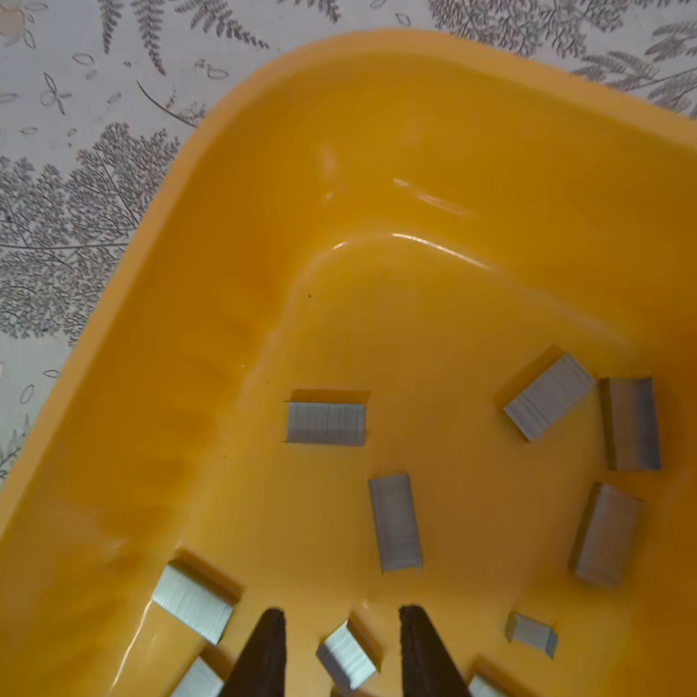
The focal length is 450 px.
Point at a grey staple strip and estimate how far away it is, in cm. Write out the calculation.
Pixel: (563, 384)
Edge pixels: (517, 426), (582, 367)
Apparent size = sqrt((582 - 517)^2 + (426 - 367)^2) = 88 px
Real size: about 2.7 cm
Depth = focal length * real size / apparent size = 450 * 2.7 / 88 = 13.8 cm
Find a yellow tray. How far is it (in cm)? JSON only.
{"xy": [424, 211], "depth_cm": 14.3}
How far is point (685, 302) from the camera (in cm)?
12.0
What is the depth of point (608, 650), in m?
0.13
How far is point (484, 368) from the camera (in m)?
0.15
